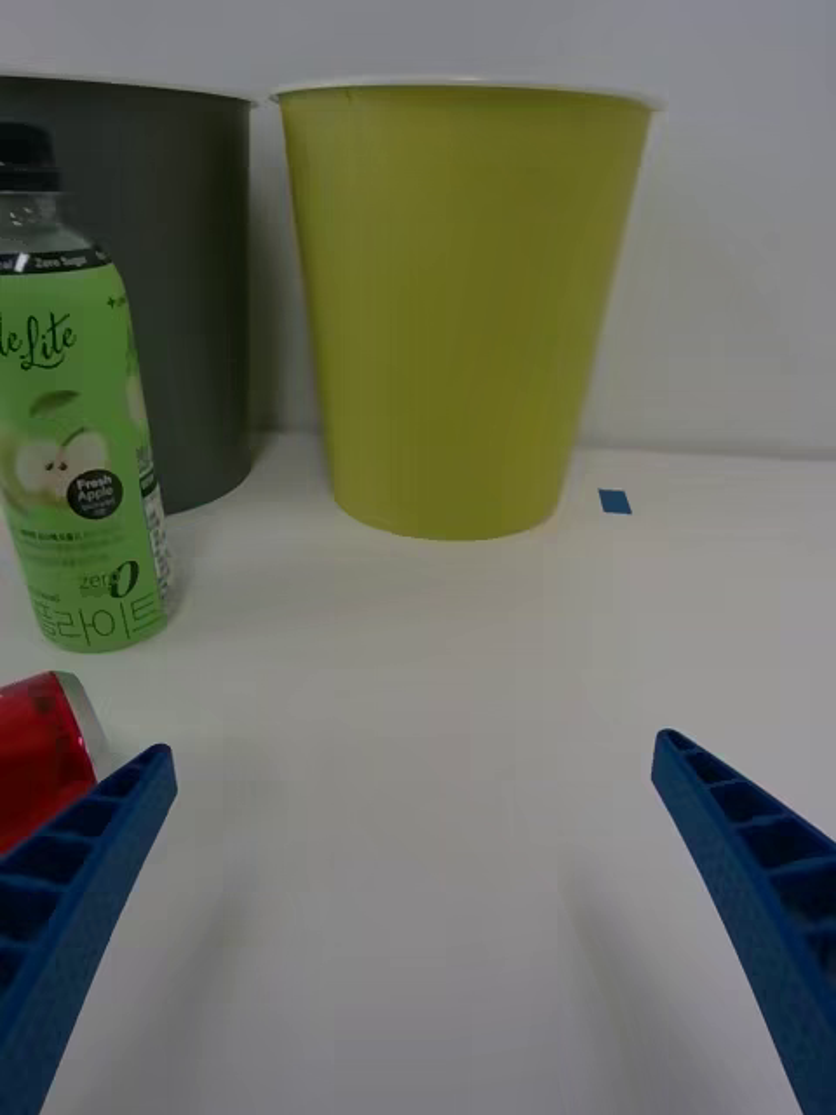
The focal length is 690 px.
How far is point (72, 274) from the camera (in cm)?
24.2
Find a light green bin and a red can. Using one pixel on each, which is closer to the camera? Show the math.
Light green bin: pixel (457, 298), depth ≈ 33.4 cm
Red can: pixel (39, 753), depth ≈ 19.7 cm
Comparison: 19.7 < 33.4
Closer: red can
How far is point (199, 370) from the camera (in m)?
0.40
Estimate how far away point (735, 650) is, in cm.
32.5
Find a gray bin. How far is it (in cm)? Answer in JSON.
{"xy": [171, 288], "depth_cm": 36.3}
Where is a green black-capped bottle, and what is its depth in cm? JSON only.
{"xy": [82, 450], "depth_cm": 26.5}
